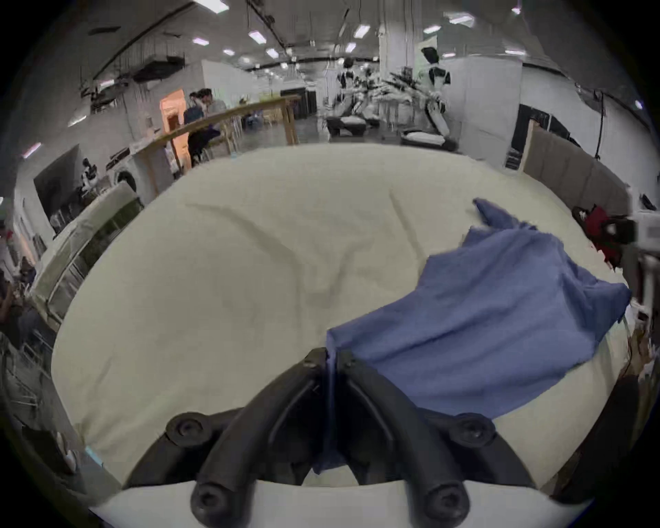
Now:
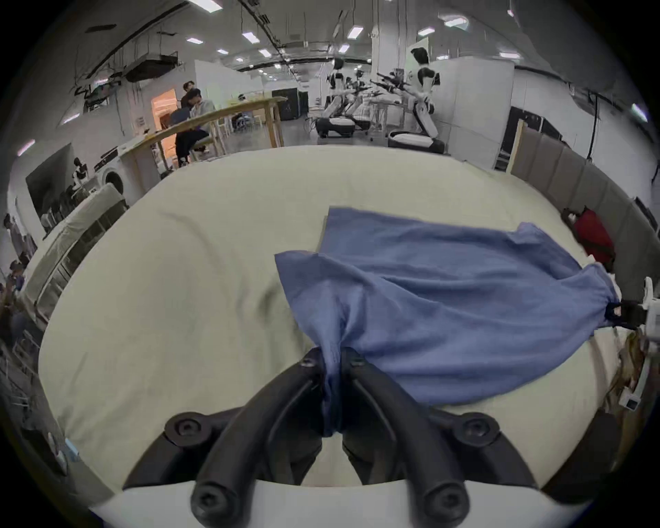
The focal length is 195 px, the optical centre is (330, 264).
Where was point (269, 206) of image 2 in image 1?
[314, 199]
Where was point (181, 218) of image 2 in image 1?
[217, 210]
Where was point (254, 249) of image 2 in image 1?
[312, 239]
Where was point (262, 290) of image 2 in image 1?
[331, 277]
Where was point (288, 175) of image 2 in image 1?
[323, 171]
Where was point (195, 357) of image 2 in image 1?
[266, 348]
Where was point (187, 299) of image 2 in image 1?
[245, 289]
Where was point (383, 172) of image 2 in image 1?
[412, 170]
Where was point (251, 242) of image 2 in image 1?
[306, 232]
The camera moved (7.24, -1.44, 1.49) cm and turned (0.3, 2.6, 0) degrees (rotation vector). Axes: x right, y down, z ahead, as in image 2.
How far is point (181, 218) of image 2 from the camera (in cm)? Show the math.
Same point in image 1: (217, 210)
Lens distortion: too large to triangulate
Estimated depth: about 36.8 cm
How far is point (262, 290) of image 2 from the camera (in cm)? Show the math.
Same point in image 1: (331, 277)
Lens distortion: small
Corrected for the turn = (331, 277) rotated by (-0.3, -2.6, 0) degrees = (322, 278)
Shift in x = 322 - 262 = 60 px
Pixels from centre = 322 - 330 = -8 px
Depth = (focal length * move right - pixels from centre * move ahead) / shift = (195 * 7.24 - (-8) * 1.49) / 60 = (1411.8 - (-11.92)) / 60 = 1423.72 / 60 = 23.7 cm
